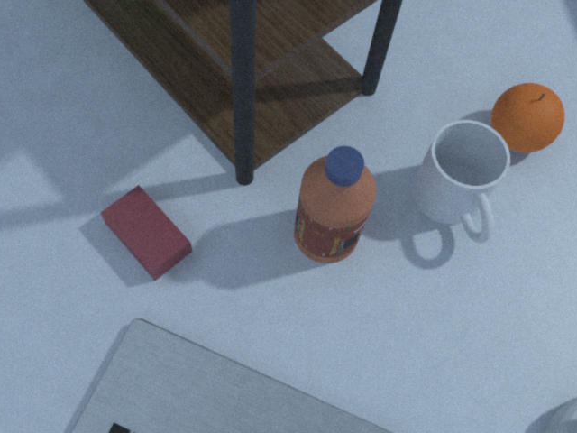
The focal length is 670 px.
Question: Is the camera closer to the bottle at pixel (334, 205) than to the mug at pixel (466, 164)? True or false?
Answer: true

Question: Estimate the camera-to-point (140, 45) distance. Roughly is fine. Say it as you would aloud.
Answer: seventy-two centimetres

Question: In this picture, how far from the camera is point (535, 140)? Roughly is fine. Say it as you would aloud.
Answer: sixty-six centimetres

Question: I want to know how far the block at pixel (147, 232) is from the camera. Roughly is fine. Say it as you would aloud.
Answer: sixty-two centimetres

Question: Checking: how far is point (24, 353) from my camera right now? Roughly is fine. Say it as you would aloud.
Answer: fifty-nine centimetres

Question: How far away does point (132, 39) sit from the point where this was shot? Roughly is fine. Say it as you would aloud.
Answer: seventy-two centimetres

